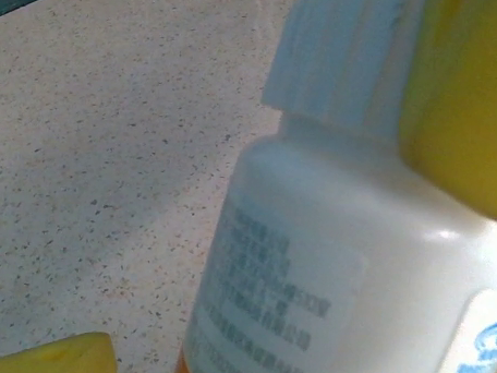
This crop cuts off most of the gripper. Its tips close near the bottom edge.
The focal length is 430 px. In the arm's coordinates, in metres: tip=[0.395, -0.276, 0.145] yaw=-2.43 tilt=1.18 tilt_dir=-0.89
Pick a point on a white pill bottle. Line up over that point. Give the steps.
White pill bottle: pixel (360, 302)
Where the gripper would land: (256, 359)
Gap right in the image: about 0.007 m
Gap up in the image: about -0.014 m (measured parallel to the ground, though from here the point appears above the landing spot)
Image right, in the arm's axes = (cos(yaw), sin(yaw)) = (cos(-2.43), sin(-2.43)) = (-0.757, -0.653)
Image up, in the arm's axes = (-sin(yaw), cos(yaw)) = (0.653, -0.757)
Move = gap right * image right + gap up * image up = 0.007 * (-0.757, -0.653) + (-0.014) * (0.653, -0.757) = (-0.014, 0.006) m
Goal = tip + move = (0.395, -0.276) + (-0.014, 0.006) = (0.381, -0.270) m
Distance to move = sqrt((-0.014)^2 + 0.006^2) = 0.015 m
Lined up to begin with (within 0.02 m)? 0.015 < 0.02, so yes
